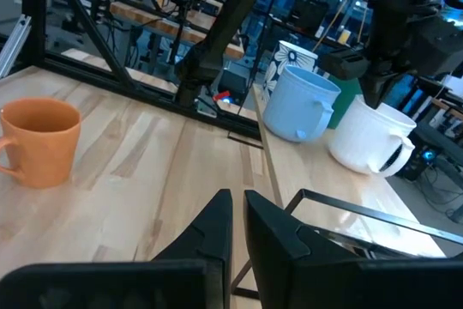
To back away from the handle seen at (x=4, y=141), should the gripper move toward the left or right side of the image?
Answer: Right
If you counted objects on each side of the photo's vertical midline, which side's count, right or left, would leave out the faceted orange mug?
Answer: Right
Hit the handle sideways toward the farthest side edge of the frame. Which way is that, right or left?
Answer: Right
Were the faceted orange mug and the light blue cup swapped, would the camera then see the light blue cup to the right or left of the faceted orange mug?
Answer: Left
